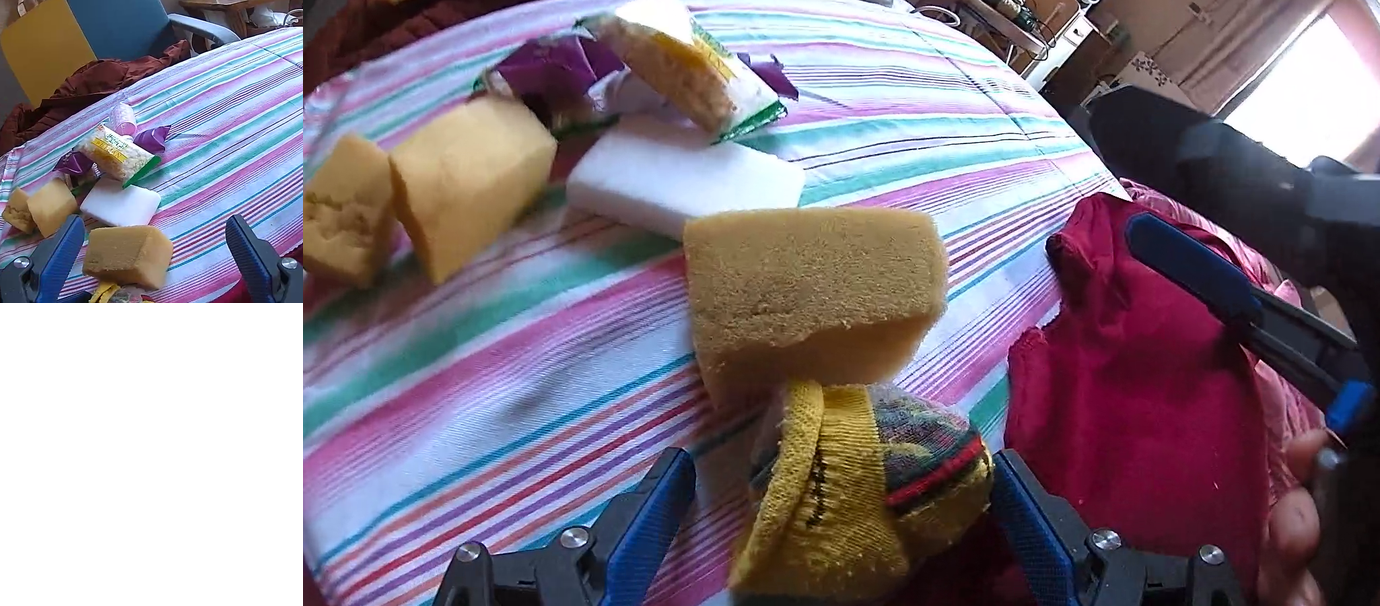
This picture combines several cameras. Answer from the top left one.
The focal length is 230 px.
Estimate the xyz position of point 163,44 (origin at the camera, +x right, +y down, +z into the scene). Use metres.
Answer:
(0.053, -0.487, 0.939)

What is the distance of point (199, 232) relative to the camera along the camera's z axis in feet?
0.704

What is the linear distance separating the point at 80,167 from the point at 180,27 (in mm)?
811

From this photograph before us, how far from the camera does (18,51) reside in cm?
83.0

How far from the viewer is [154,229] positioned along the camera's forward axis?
180 millimetres

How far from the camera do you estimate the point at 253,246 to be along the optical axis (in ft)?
0.266

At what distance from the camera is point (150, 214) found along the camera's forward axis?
0.797 ft

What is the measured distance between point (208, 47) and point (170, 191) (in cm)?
127.8

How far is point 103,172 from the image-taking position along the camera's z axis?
0.999 feet

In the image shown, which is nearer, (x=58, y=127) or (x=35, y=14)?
(x=58, y=127)

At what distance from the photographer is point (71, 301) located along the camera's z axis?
176mm

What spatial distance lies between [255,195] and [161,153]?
0.147 m

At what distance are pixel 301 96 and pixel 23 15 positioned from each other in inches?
43.58

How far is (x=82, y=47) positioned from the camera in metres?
0.882

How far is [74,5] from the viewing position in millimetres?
794

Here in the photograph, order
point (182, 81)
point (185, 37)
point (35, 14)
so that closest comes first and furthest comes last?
point (182, 81), point (35, 14), point (185, 37)

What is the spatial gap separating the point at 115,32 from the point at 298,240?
98.0 centimetres

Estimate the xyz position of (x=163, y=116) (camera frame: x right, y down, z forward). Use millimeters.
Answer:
(20, -59, 378)

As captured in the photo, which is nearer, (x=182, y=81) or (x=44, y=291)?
(x=44, y=291)

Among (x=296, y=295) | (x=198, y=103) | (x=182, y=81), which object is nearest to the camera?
(x=296, y=295)

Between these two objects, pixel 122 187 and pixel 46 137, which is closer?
pixel 122 187

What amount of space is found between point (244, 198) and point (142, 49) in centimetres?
88.3

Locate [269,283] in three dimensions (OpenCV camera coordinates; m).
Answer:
(0.042, 0.047, 0.061)
